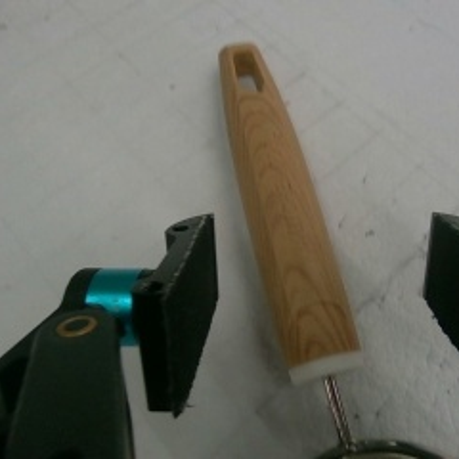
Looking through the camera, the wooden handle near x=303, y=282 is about 114 millimeters away.
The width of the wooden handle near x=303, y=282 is 22 millimeters.
